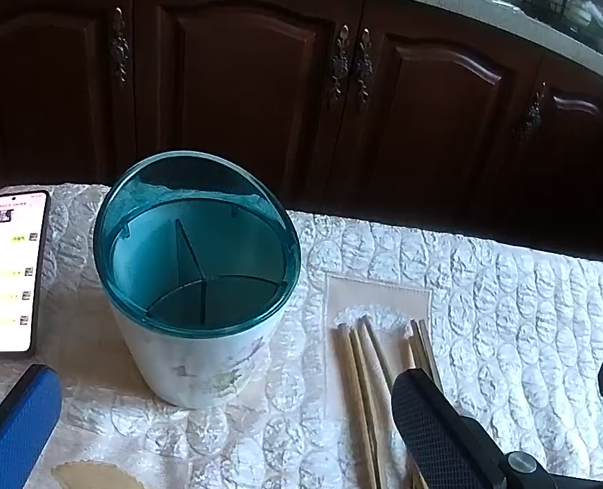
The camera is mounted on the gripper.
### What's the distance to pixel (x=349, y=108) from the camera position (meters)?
I'd estimate 0.781 m.

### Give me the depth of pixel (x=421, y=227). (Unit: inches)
Roughly 38.6 in from the viewpoint.

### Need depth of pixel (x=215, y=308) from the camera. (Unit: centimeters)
Approximately 24.8 cm.

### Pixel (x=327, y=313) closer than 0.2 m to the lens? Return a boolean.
False

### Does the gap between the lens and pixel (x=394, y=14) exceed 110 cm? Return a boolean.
False

